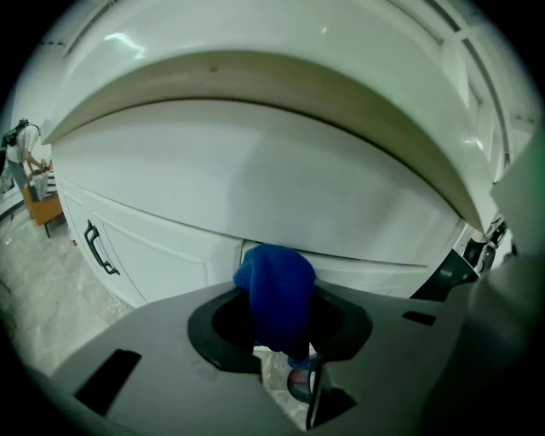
Q1. Let me check the distance from the point at (382,267) to the bunched blue cloth at (274,294).
A1. Roughly 132 mm.

Q2. Distance from camera to the point at (229,205): does it exceed 100 mm? (yes/no)
A2. No.

Q3. From where the camera stands, is the point at (365,207) or the point at (380,285) closer?
A3. The point at (365,207).

Q4. Give the depth of the bunched blue cloth at (274,294) relative to the camera.
A4. Close to 71 mm.

